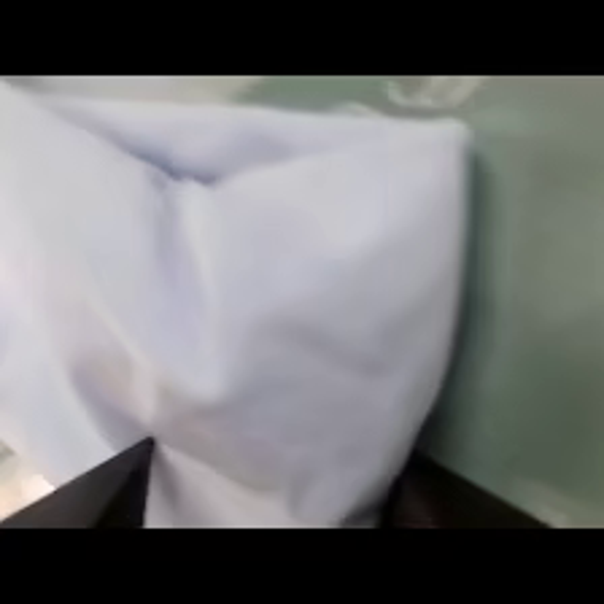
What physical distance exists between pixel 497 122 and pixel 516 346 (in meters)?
0.046

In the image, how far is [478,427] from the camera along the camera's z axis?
0.142m

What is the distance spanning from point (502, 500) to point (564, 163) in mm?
77

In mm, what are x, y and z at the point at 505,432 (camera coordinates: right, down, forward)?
(54, 22, 138)

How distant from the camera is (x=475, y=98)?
12.2cm

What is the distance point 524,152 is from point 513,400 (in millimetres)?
52

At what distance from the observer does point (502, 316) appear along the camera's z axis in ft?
0.427

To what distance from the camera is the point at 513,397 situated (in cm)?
13.4

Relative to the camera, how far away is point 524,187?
0.396ft

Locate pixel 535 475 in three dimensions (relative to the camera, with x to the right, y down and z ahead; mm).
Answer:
(60, 31, 135)

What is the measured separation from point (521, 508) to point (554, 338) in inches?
1.67

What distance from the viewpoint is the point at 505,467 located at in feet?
0.459

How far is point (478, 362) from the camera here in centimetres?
13.5

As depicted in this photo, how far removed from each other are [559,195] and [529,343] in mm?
30

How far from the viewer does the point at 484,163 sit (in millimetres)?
125

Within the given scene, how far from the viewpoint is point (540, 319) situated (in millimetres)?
126

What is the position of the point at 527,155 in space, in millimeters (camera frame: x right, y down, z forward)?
(51, -35, 119)
